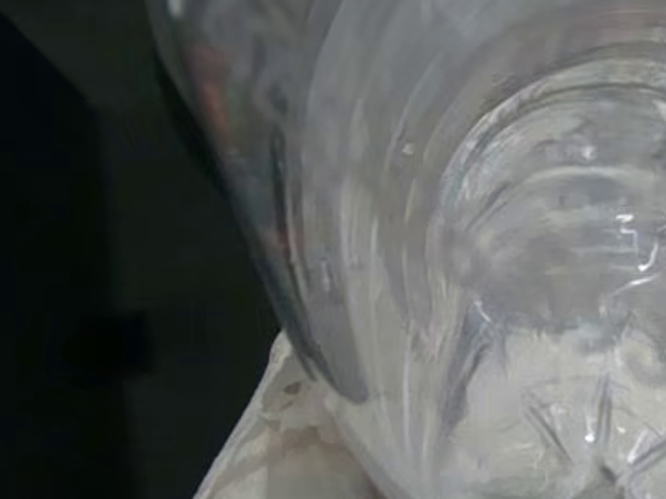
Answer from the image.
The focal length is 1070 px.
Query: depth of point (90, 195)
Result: About 26.5 centimetres
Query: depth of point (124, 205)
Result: About 26.6 centimetres
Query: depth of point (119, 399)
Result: About 25.1 centimetres
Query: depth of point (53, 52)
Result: About 28.4 centimetres
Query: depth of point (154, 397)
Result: About 25.0 centimetres
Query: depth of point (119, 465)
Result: About 24.5 centimetres
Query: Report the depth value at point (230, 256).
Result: About 25.5 centimetres
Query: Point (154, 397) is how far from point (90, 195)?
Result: About 5.0 centimetres
